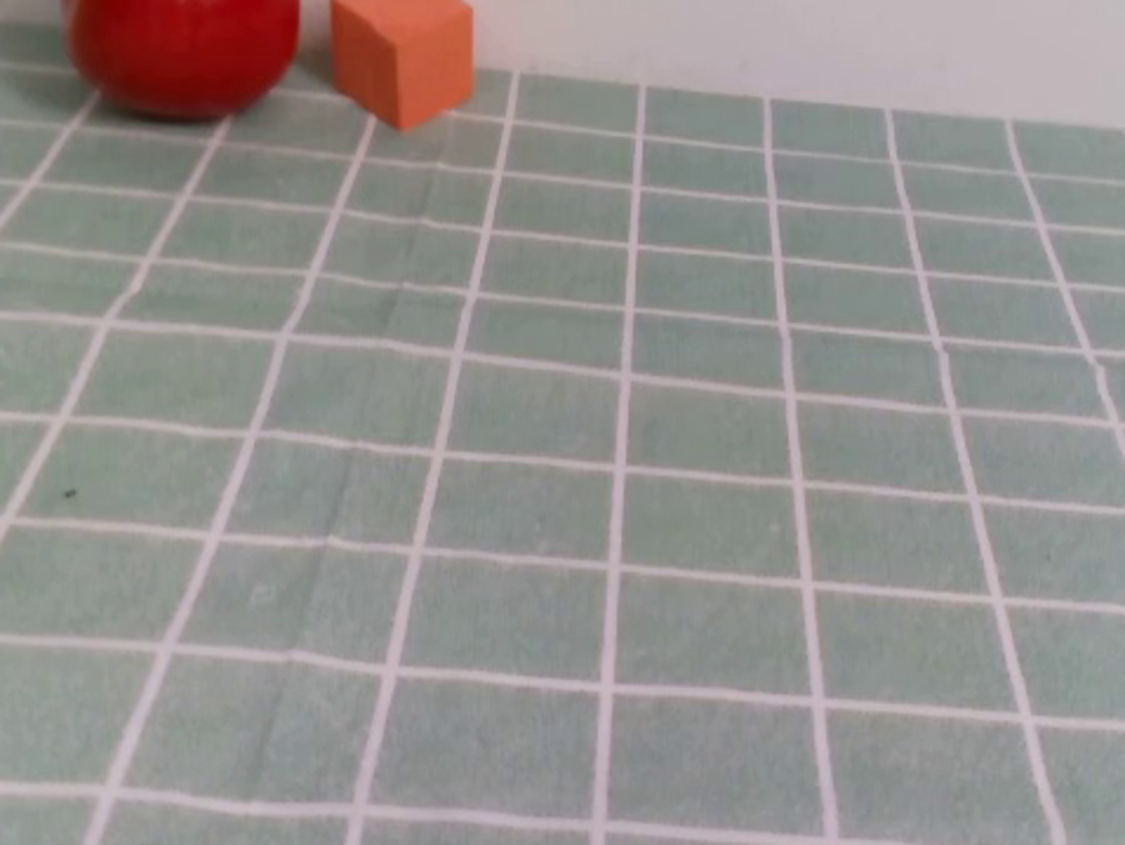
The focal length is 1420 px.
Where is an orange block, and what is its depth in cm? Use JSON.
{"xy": [403, 45], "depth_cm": 49.3}
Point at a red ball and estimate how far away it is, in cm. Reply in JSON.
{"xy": [180, 27], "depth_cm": 45.8}
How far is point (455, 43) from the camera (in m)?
0.513
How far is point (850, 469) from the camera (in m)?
0.400
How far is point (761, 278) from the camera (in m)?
0.470
